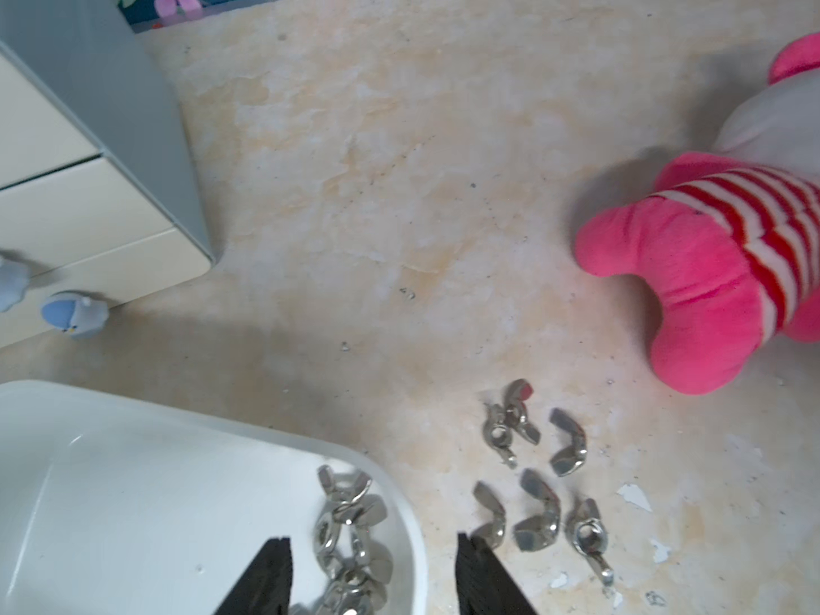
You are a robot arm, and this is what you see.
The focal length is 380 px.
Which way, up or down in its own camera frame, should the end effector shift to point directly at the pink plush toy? Up.
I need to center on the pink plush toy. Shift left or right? Right.
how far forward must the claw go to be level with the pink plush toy ~4.7 inches.
